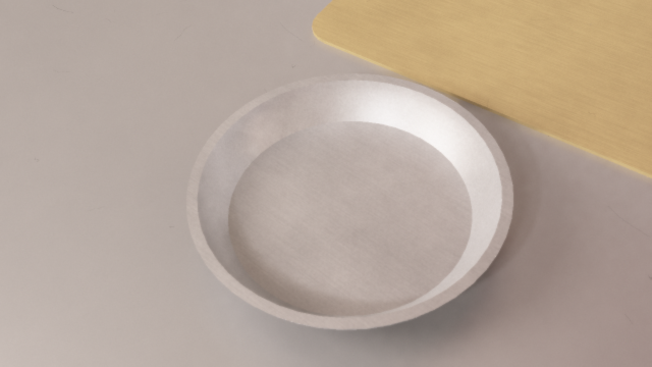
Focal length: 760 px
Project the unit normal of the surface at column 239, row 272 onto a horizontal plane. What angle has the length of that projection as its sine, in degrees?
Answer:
57
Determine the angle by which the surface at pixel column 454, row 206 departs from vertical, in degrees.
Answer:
90
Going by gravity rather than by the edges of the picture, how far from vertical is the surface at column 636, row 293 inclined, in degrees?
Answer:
90
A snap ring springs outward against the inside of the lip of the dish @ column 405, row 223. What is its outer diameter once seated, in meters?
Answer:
0.099
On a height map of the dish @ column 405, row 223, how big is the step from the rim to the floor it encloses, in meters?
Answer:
0.013
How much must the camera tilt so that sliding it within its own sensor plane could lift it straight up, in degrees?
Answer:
50
